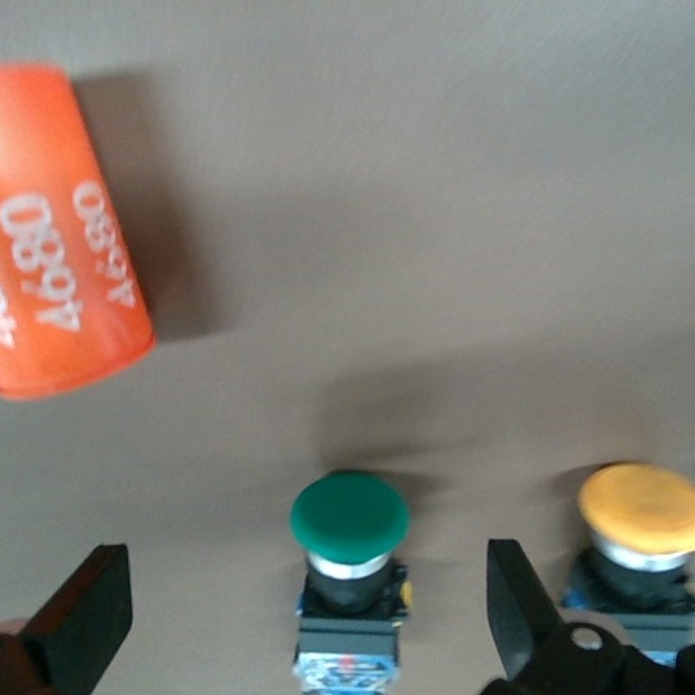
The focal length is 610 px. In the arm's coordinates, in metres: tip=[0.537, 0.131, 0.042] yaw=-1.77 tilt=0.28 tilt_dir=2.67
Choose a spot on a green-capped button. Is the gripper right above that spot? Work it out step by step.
Green-capped button: at (350, 516)
Where the gripper would land: (330, 454)
Offset right in the picture ~ 0.008 m
Offset up in the picture ~ -0.011 m
Picture right, in the arm's axes = (cos(yaw), sin(yaw)) = (cos(-1.77), sin(-1.77)) = (-0.198, -0.980)
Picture up, in the arm's axes = (-sin(yaw), cos(yaw)) = (0.980, -0.198)
Move = offset right * picture right + offset up * picture up = 0.008 * (-0.198, -0.980) + (-0.011) * (0.980, -0.198) = (-0.012, -0.006) m
New position = tip + move = (0.537, 0.131) + (-0.012, -0.006) = (0.525, 0.125) m
Distance to move = sqrt((-0.012)**2 + (-0.006)**2) = 0.013 m
Lined up (within 0.02 m)? 0.013 < 0.02, so yes
